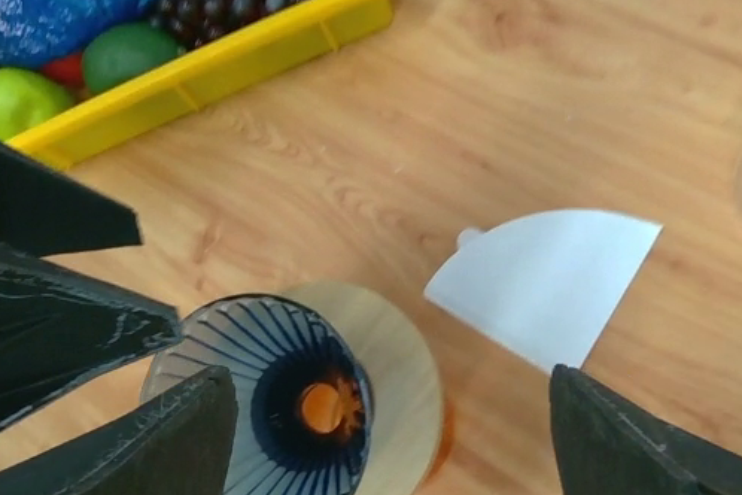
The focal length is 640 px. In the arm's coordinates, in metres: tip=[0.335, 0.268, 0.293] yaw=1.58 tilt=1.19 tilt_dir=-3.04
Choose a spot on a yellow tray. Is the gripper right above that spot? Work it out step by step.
Yellow tray: at (306, 30)
Where the gripper would land: (489, 456)
Offset right in the picture ≈ -0.115 m
Offset up in the picture ≈ 0.303 m
Picture right, in the arm's axes = (cos(yaw), sin(yaw)) = (cos(1.58), sin(1.58)) = (-0.009, 1.000)
Picture up, in the arm's axes = (-sin(yaw), cos(yaw)) = (-1.000, -0.009)
Move = offset right × picture right + offset up × picture up = -0.115 × (-0.009, 1.000) + 0.303 × (-1.000, -0.009) = (-0.302, -0.118) m
Goal = tip + move = (0.335, 0.268) + (-0.302, -0.118) = (0.033, 0.150) m
Length of the move = √((-0.302)² + (-0.118)²) = 0.324 m
Lined up (within 0.02 m)? 0.324 ≥ 0.02, so no
